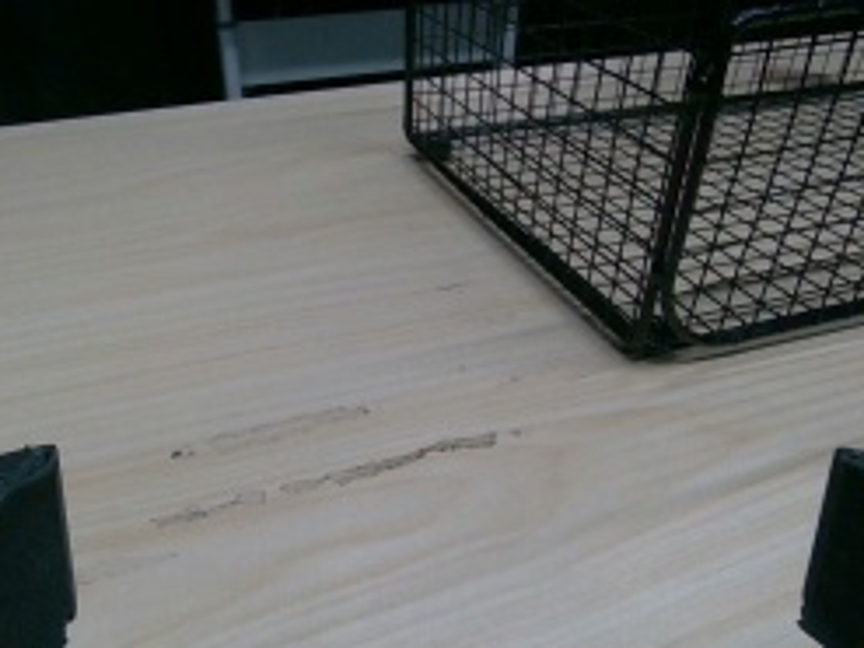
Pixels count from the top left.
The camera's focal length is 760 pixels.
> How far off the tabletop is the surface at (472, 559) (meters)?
0.000
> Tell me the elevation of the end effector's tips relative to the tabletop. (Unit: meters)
0.062
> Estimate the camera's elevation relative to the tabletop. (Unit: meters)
0.138
